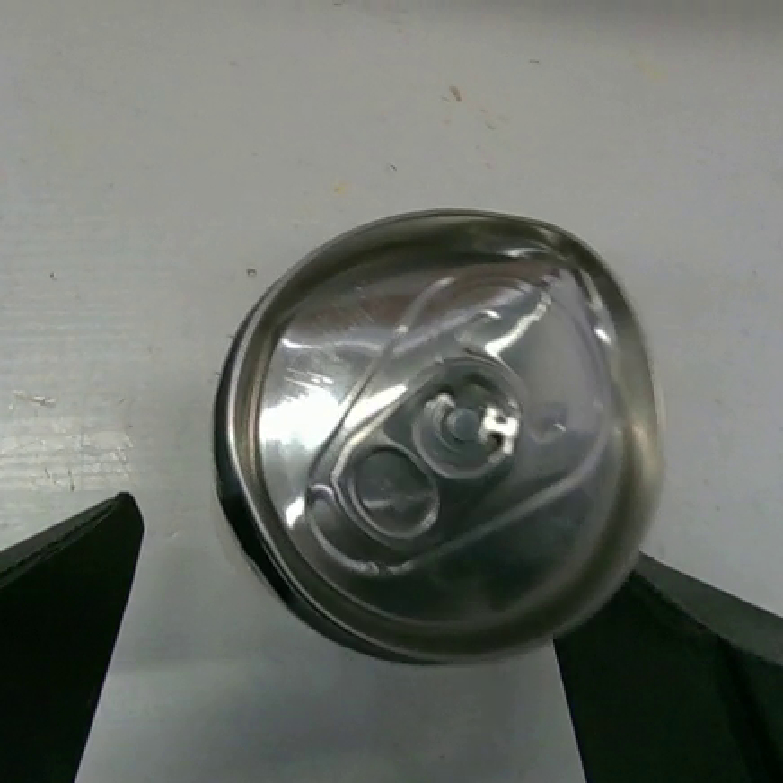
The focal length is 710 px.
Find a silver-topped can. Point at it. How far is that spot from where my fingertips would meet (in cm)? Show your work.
Where the fingertips would meet: pixel (335, 519), depth ~ 14.9 cm
Silver-topped can: pixel (440, 412), depth ~ 8.0 cm
Forward = object depth - fingertip depth = 8.0 - 14.9 = -6.9 cm
Right of the fingertips ~ 1.5 cm
Down from the fingertips ~ -2.0 cm
Distance = sqrt(forward**2 + right**2 + down**2) = sqrt((-6.9)**2 + 1.5**2 + (-2.0)**2) = 7.3 cm
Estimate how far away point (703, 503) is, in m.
0.255
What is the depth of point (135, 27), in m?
0.236
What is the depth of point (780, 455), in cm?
26.7
